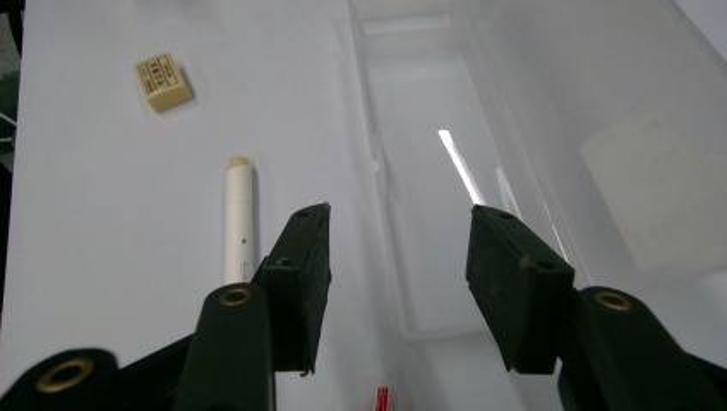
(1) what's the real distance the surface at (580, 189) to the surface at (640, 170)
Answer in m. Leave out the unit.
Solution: 0.060
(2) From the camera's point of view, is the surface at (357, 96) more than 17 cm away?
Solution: yep
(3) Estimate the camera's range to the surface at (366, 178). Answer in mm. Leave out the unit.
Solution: 194
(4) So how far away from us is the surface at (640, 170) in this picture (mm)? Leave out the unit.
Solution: 128
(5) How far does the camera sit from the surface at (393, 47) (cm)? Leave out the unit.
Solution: 24.1
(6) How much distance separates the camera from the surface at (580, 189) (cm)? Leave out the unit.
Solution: 18.7
